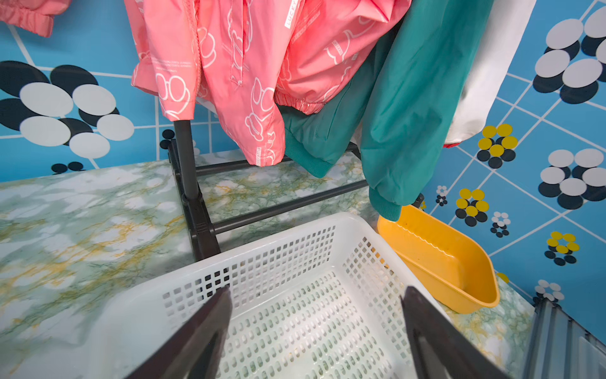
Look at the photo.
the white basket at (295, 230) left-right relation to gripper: Left
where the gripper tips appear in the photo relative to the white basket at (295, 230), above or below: Below
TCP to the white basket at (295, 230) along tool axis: 192 mm
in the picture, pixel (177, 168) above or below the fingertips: Above
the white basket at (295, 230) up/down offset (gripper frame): Down by 123 mm
